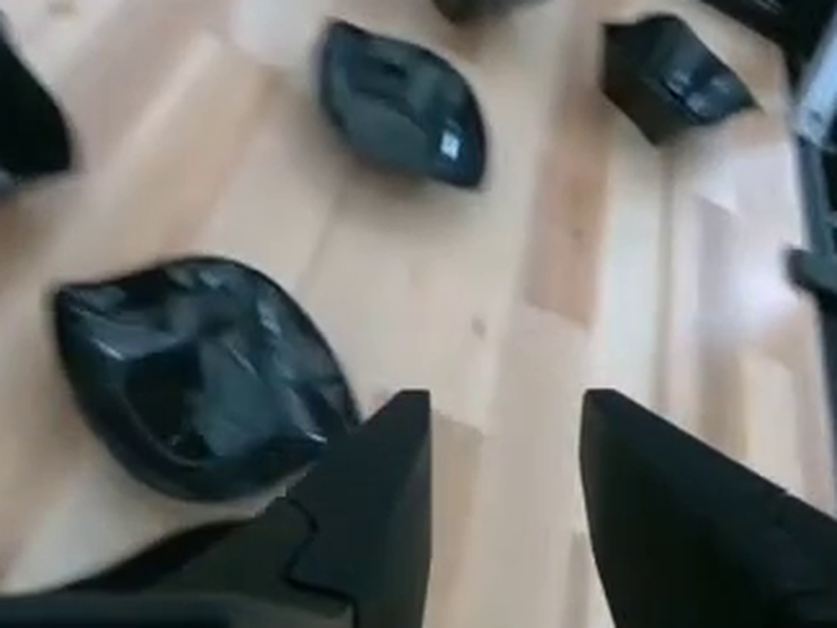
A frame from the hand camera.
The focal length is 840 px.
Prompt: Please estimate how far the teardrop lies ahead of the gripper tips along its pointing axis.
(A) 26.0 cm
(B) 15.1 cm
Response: (B) 15.1 cm

